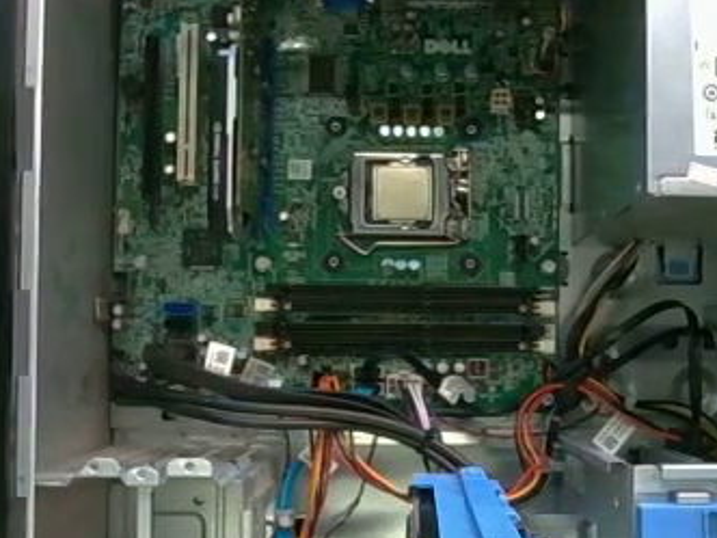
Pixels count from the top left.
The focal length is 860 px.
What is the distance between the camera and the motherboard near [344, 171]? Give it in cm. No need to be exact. roughly 48 centimetres
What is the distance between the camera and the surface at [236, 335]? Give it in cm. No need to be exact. roughly 47 centimetres
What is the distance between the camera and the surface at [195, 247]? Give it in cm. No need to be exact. roughly 47 centimetres
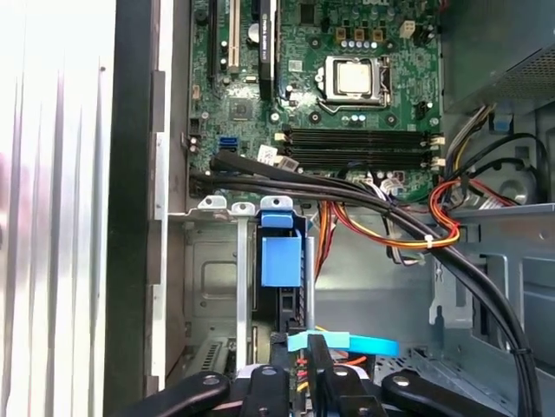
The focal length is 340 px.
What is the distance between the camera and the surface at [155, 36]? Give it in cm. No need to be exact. roughly 17 centimetres
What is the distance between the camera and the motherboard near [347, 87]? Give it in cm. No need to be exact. roughly 33 centimetres
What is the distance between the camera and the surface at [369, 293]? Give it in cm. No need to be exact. roughly 34 centimetres
